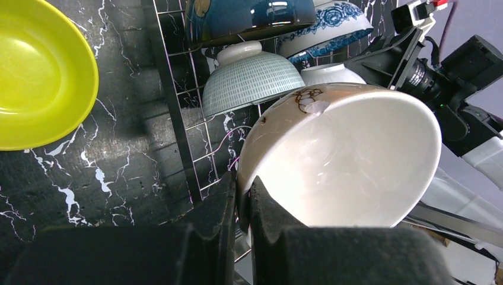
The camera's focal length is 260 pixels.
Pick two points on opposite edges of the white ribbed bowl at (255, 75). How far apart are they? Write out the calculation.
True size ≈ 8.6 cm
Opposite edges: (204, 88), (288, 60)
Size in the image = √((288 − 204)² + (88 − 60)²) = 89 px
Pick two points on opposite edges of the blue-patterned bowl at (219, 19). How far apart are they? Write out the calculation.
True size ≈ 10.8 cm
Opposite edges: (185, 24), (313, 24)
Size in the image = 313 − 185 = 128 px
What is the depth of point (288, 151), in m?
0.176
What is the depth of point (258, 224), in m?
0.075
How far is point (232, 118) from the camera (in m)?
0.369
